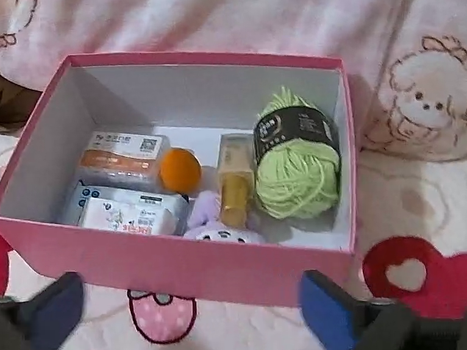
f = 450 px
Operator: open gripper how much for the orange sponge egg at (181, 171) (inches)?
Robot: roughly 1.6 in
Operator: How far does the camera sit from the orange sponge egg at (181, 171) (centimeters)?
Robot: roughly 43.6 cm
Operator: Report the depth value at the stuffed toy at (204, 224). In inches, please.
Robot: roughly 15.8 in
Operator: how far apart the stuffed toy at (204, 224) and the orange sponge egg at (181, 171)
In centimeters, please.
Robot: roughly 6.2 cm
